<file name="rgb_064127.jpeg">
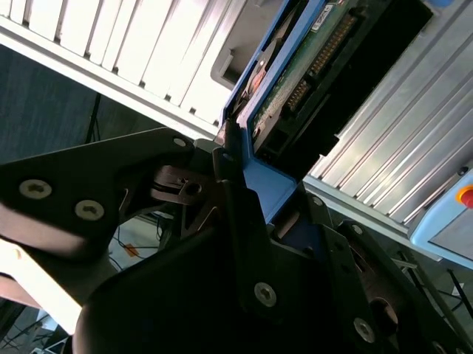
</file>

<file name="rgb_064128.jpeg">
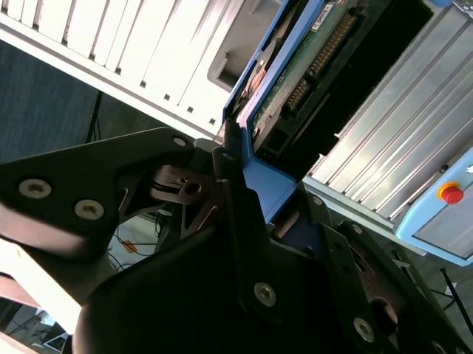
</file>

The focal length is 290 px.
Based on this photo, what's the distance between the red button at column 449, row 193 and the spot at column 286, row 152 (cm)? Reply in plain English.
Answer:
The straight-line distance between the red button at column 449, row 193 and the spot at column 286, row 152 is 48.3 cm.
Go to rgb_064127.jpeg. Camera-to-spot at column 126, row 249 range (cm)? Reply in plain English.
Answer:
The z-distance from the camera to the spot at column 126, row 249 is 147.8 cm.
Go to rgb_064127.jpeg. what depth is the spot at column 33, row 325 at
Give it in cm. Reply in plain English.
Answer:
The distance from the camera to the spot at column 33, row 325 is 180.7 cm.
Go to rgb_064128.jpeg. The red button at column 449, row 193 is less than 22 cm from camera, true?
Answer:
no
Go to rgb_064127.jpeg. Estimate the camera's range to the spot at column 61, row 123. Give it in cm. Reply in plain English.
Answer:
Looking through the camera, the spot at column 61, row 123 is about 129.2 cm away.
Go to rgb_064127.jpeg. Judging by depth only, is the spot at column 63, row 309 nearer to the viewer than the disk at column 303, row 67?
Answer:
yes
